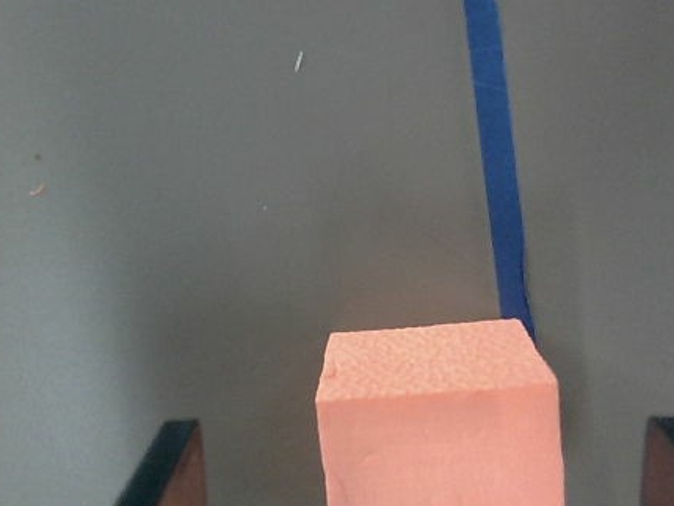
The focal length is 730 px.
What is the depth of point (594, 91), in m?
0.219
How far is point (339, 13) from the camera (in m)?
0.217
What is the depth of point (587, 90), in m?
0.219
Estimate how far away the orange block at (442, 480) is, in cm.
16.3
